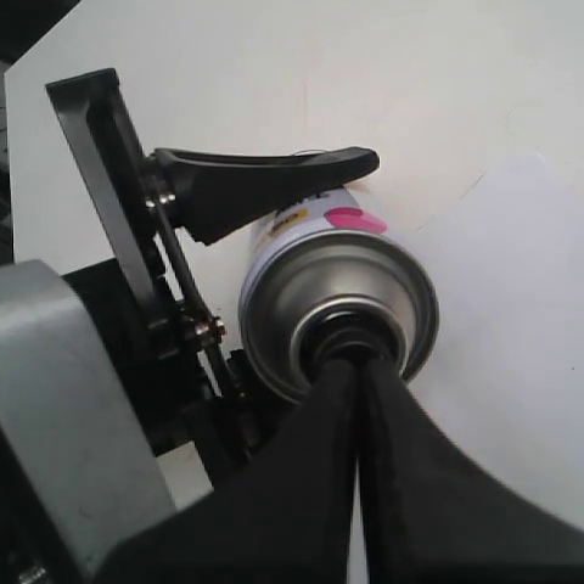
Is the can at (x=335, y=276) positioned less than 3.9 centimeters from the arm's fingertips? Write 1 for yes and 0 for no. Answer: 0
